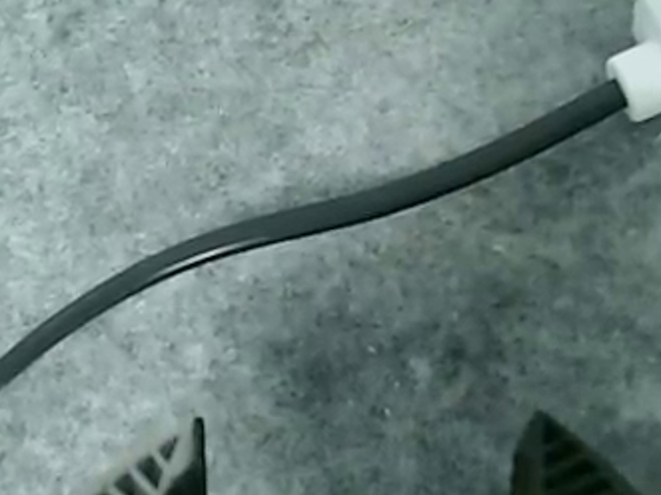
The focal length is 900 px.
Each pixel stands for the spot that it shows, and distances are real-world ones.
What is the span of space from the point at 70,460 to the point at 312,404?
1.73 inches

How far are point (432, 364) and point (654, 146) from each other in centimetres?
4.8

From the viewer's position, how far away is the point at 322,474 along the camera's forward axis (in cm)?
14.4

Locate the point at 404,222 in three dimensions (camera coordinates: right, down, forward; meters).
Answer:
(0.012, -0.004, 0.148)

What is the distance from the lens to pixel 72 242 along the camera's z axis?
159 mm

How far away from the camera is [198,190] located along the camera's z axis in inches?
6.15

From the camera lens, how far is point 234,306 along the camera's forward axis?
15.1 centimetres

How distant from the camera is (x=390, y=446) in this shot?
0.467ft

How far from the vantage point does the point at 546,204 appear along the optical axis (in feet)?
0.470

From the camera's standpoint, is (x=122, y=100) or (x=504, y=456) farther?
(x=122, y=100)

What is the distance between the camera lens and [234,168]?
15.6 centimetres

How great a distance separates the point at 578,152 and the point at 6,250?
10.0cm

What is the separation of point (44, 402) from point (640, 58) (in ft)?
0.368

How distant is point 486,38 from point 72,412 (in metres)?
0.094

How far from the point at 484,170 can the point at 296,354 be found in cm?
4.2

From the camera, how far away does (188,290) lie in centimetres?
15.3

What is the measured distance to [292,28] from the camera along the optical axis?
0.516 ft

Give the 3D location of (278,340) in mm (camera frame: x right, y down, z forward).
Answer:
(-9, 15, 149)

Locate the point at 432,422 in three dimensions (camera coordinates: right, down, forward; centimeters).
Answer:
(1.6, 2.8, 14.2)
